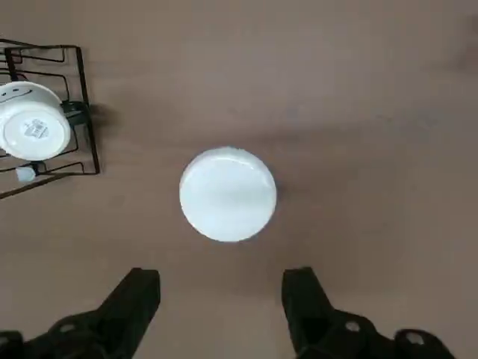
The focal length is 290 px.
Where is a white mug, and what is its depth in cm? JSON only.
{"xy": [35, 132], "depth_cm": 39.1}
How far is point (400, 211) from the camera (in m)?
0.527
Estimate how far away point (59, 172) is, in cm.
55.7
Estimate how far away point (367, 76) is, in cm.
46.8
